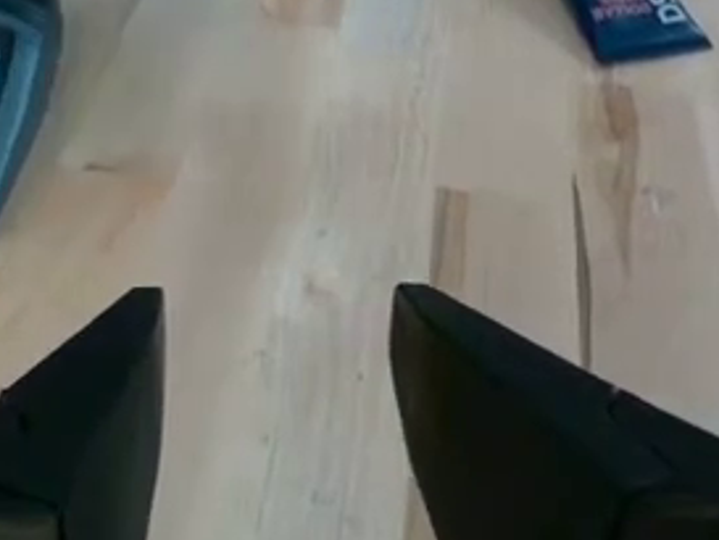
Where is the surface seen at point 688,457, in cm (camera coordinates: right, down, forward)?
(2.4, 1.4, 7.1)

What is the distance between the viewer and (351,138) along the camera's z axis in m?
0.304

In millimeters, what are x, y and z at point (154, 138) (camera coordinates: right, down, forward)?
(-74, -47, 299)

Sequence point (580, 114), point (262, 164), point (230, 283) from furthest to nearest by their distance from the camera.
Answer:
point (580, 114) > point (262, 164) > point (230, 283)

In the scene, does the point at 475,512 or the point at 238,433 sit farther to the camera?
the point at 238,433

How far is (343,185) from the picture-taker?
0.953 ft

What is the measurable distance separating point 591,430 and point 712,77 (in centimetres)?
29.5

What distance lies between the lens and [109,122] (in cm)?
30.2

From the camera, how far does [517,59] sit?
0.336 metres

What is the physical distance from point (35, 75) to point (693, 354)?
8.57 inches

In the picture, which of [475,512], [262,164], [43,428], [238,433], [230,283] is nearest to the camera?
[43,428]

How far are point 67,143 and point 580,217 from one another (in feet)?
0.576

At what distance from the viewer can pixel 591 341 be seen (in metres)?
0.260

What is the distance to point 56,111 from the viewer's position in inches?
11.99

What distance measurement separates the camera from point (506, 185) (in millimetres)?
295

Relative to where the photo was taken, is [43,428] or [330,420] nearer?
[43,428]

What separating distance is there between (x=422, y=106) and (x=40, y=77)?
136mm

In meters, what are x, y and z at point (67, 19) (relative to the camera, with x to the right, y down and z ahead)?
(-0.122, -0.105, 0.339)

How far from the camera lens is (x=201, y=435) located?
231mm

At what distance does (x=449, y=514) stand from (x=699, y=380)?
17.8 centimetres

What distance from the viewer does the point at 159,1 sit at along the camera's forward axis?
0.350 m

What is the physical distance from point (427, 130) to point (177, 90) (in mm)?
94

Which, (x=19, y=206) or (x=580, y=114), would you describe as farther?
(x=580, y=114)
